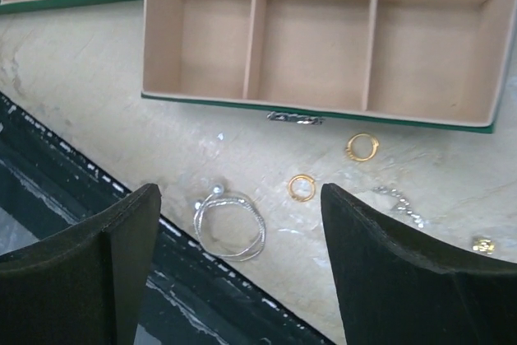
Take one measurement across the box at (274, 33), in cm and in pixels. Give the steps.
Real size: about 22.4 cm
Endpoints: (146, 30), (511, 41)
Apparent size = sqrt((511 - 146)^2 + (41 - 30)^2) = 365 px
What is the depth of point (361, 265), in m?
0.097
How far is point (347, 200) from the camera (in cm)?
11.8
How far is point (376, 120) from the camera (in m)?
0.220
